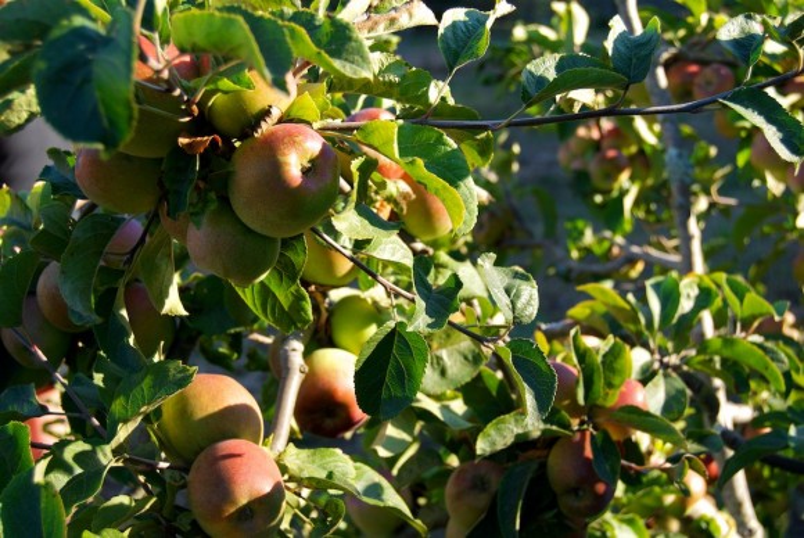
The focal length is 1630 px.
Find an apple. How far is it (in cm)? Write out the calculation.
Position in the image: (283, 180)
Edge pixels: (247, 225), (320, 136)
Size in the image = √((320 − 247)² + (225 − 136)²) = 115 px
Actual size ≈ 7.9 cm
Depth = focal length × actual size / size in the image = 1630 × 7.9 / 115 = 112.0 cm
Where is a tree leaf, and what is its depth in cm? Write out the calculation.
Position in the image: (89, 81)
Edge pixels: (88, 20), (89, 143)
Size in the image = √((89 − 88)² + (143 − 20)²) = 123 px
Actual size ≈ 6.8 cm
Depth = focal length × actual size / size in the image = 1630 × 6.8 / 123 = 90.1 cm
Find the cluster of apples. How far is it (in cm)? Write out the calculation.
Position in the image: (603, 155)
Edge pixels: (562, 143), (649, 168)
Size in the image = √((649 − 562)² + (168 − 143)²) = 91 px
Actual size ≈ 14.4 cm
Depth = focal length × actual size / size in the image = 1630 × 14.4 / 91 = 257.9 cm
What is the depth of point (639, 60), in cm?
121.4
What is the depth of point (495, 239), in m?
2.726
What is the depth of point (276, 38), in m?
0.973
